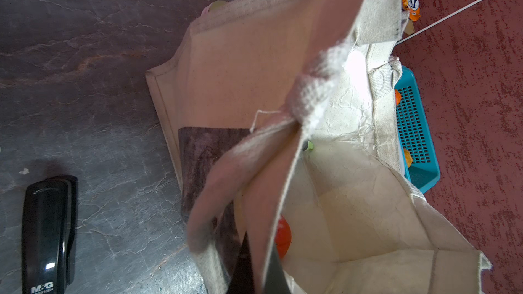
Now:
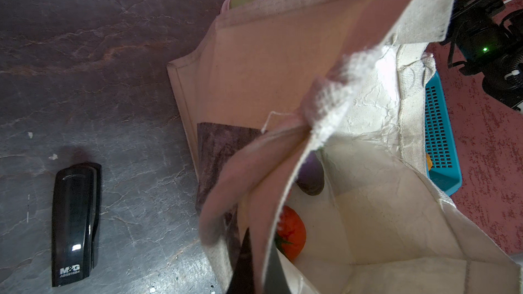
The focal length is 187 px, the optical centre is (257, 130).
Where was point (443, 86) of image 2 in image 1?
[419, 86]
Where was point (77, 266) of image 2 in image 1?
[50, 284]
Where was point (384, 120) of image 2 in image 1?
[360, 120]
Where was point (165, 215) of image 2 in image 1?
[147, 225]
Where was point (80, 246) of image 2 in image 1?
[54, 262]
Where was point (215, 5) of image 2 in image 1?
[194, 13]
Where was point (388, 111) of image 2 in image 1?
[362, 112]
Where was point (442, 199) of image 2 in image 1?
[413, 194]
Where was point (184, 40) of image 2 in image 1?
[163, 48]
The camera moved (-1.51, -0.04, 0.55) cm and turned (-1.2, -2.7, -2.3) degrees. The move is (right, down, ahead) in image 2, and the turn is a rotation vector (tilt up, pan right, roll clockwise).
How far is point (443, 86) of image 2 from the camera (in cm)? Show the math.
Match in image 1: (419, 86)
Lens distortion: small
Without the rotation = (419, 86) rotated by (1.2, 2.7, 2.3) degrees = (438, 87)
Disparity in x = 438 - 443 = -5 px, too small to triangulate
Depth ≈ 61.2 cm
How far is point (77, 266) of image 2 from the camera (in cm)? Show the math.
Match in image 1: (50, 284)
Lens distortion: small, but non-square pixels can throw off triangulation
Depth ≈ 17.4 cm
